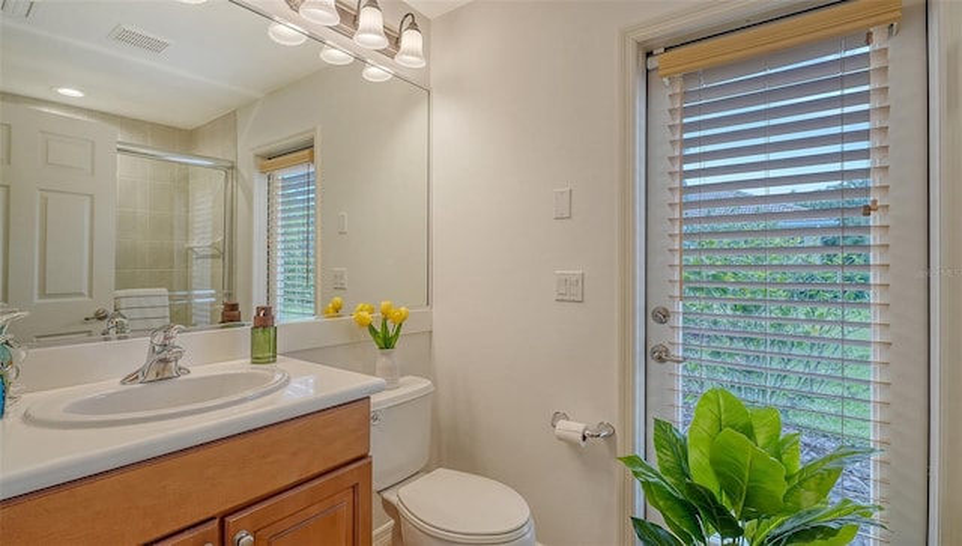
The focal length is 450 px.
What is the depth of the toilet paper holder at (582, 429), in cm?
155.8
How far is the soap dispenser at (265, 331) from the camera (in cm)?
134.2
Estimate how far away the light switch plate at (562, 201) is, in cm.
166.0
